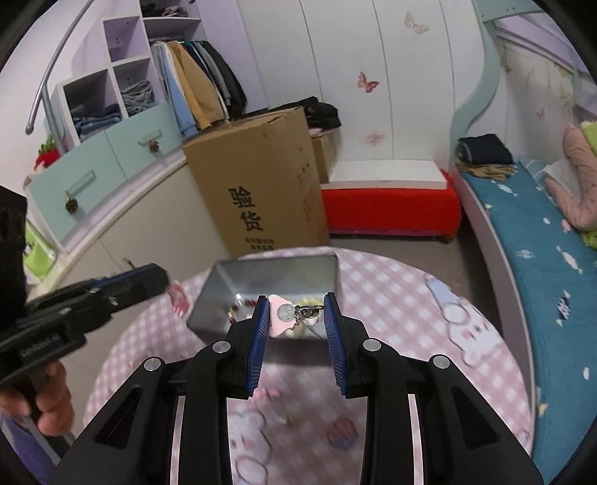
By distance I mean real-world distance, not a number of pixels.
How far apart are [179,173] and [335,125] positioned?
83.3cm

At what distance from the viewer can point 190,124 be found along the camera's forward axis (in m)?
0.876

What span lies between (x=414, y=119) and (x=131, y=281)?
1.472 meters

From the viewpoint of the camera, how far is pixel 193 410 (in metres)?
0.048

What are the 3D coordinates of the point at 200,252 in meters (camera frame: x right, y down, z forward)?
(-0.440, 0.018, 1.020)

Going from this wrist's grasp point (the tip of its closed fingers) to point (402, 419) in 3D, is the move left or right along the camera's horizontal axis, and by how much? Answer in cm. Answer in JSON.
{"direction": "right", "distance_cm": 2.7}

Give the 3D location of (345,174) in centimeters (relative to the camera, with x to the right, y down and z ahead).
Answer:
(28.8, -42.1, 123.9)

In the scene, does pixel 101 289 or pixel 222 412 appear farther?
pixel 101 289

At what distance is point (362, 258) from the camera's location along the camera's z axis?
307 millimetres

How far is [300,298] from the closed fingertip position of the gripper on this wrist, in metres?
0.156

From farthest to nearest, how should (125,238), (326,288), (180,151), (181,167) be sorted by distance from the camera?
1. (180,151)
2. (181,167)
3. (125,238)
4. (326,288)

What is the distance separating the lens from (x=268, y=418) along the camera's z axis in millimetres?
178

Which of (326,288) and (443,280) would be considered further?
(443,280)

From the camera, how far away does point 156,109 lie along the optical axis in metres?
0.760

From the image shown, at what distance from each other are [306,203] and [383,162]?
692mm

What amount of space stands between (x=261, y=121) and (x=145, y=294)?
762 mm

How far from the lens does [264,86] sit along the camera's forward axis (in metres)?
1.176

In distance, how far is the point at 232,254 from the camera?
120.5 centimetres

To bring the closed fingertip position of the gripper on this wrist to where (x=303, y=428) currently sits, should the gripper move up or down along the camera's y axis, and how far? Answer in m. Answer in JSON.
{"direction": "down", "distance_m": 0.128}

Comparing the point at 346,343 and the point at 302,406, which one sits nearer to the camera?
the point at 346,343

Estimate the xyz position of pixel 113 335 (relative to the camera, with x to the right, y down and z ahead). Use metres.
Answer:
(-0.612, 0.294, 0.560)

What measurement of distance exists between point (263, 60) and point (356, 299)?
1460 millimetres

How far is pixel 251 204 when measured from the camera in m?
0.924

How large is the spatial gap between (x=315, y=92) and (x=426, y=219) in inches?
38.25

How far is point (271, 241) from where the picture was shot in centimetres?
103.3

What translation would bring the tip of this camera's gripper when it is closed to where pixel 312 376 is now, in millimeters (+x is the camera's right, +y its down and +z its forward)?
(17, 91, 75)

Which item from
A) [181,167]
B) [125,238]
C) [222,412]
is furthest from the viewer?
[181,167]
